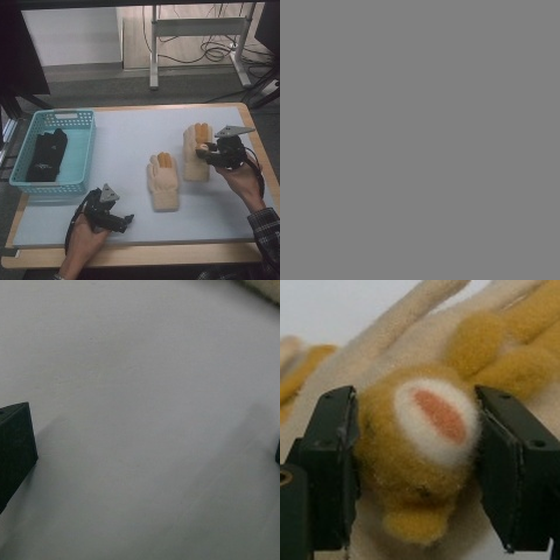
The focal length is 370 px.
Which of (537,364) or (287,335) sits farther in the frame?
(287,335)

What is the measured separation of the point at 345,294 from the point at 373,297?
0.022 m

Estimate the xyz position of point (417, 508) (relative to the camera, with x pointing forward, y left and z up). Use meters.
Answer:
(0.093, 0.001, -0.022)

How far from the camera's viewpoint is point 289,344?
0.839ft

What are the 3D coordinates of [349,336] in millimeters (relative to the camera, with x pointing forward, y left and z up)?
(265, 52, 61)

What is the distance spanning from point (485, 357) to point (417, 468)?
5.4 cm

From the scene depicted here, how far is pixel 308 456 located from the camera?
0.072m

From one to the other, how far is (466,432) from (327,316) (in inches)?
8.49

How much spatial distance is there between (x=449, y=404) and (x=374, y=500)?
31mm

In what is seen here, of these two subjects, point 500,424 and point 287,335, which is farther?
point 287,335

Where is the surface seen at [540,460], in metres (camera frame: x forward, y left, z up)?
(0.076, -0.023, -0.008)

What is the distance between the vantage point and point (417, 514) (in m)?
0.093

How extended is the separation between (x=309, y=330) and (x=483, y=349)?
0.586 feet

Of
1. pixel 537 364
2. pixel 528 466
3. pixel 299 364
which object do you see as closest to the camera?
pixel 528 466

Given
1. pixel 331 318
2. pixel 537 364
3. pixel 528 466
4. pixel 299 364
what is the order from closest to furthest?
pixel 528 466, pixel 537 364, pixel 299 364, pixel 331 318

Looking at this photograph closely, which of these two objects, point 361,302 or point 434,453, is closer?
point 434,453

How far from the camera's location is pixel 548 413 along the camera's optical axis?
0.388 ft

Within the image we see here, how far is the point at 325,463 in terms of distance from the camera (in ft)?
0.238

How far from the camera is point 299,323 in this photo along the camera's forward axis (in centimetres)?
26.9

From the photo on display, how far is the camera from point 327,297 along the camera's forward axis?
287 millimetres

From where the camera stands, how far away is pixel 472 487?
0.322 feet

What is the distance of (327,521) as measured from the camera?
2.96 inches
